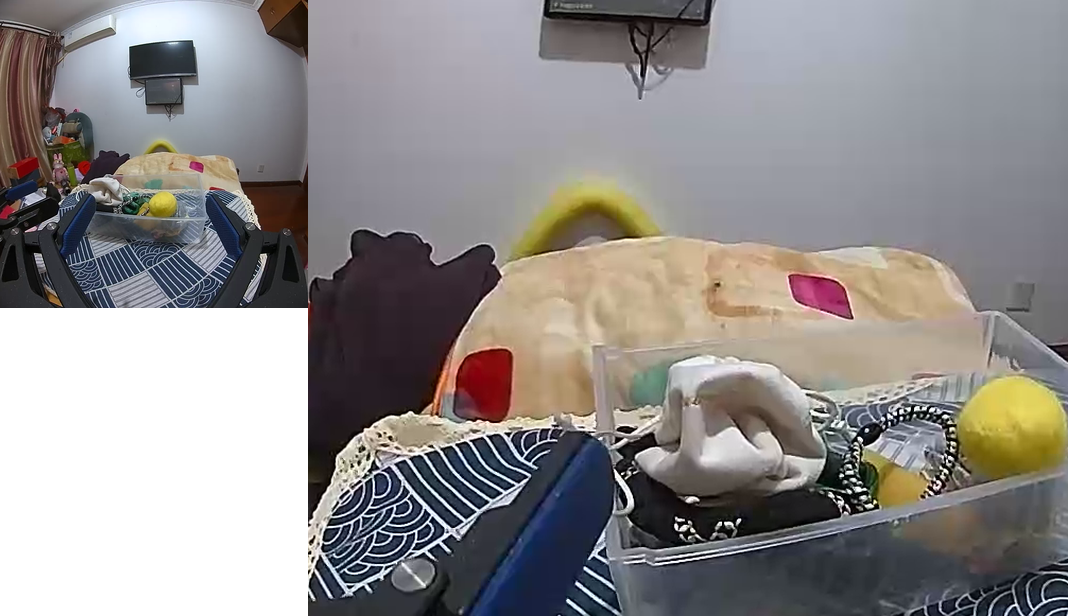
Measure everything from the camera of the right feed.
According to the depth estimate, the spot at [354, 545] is 31.3 cm from the camera.
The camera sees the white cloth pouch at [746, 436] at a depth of 24.8 cm.
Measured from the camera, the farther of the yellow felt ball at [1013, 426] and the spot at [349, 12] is the spot at [349, 12].
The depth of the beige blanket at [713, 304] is 82.0 cm.
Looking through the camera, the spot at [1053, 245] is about 179.0 cm away.
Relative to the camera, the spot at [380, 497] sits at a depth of 35.1 cm.
